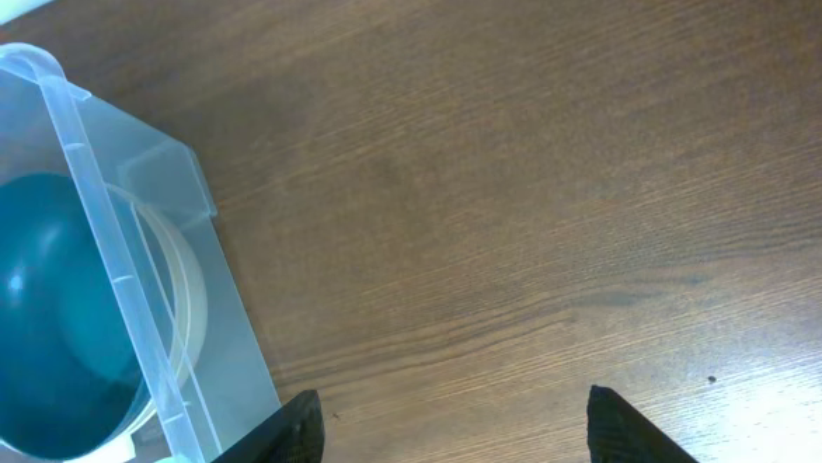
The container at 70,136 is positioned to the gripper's left.
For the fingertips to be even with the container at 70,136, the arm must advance 185 mm.
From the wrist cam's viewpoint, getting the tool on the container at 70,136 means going up.
